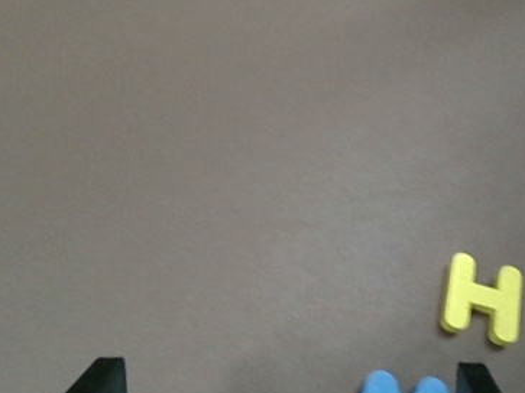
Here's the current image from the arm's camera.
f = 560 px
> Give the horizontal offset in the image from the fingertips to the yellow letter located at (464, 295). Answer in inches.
2.6 in to the right
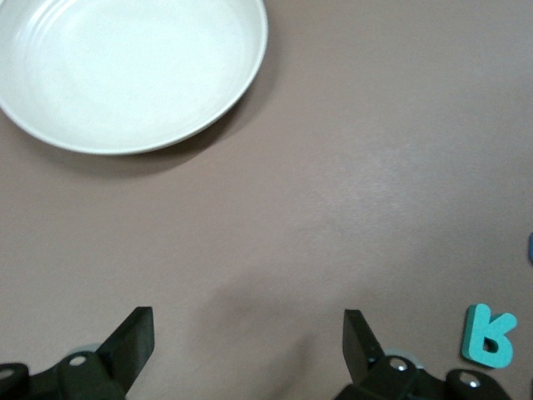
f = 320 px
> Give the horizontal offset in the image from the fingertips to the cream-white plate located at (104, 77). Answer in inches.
4.6 in to the left
